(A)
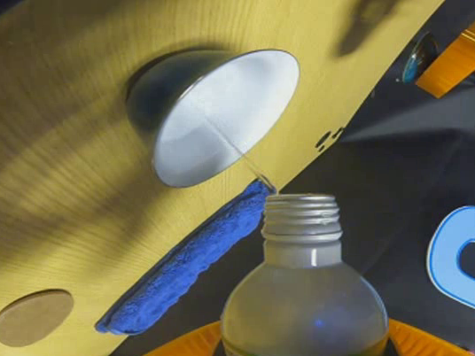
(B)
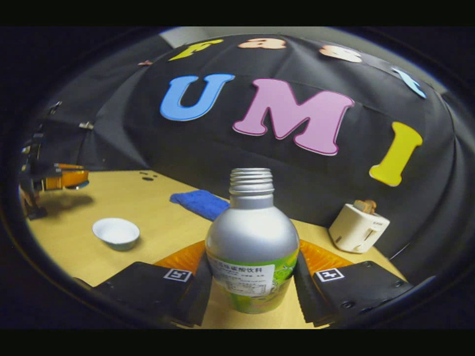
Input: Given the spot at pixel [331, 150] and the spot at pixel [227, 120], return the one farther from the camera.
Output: the spot at pixel [227, 120]
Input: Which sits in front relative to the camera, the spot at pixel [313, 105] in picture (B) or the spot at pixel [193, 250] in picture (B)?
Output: the spot at pixel [193, 250] in picture (B)
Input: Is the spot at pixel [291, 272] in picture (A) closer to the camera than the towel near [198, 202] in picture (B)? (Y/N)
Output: Y
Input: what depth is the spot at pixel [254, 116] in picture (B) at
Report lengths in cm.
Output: roughly 50.2 centimeters
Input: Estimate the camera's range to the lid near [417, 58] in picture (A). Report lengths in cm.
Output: roughly 14.2 centimeters
